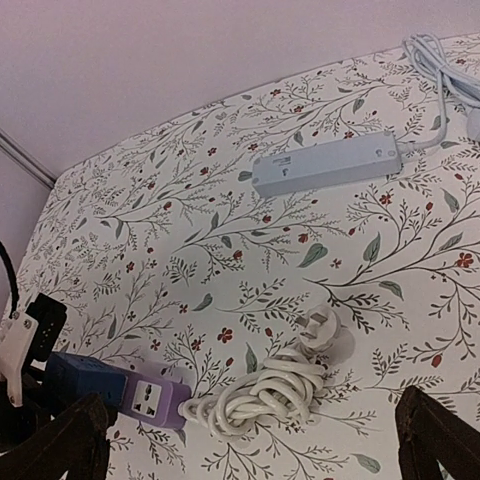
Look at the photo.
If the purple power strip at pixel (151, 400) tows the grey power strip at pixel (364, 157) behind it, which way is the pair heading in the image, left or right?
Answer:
Left.
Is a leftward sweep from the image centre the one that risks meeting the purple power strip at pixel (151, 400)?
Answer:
Yes.
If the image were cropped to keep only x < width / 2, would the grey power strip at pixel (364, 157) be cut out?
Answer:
Yes.
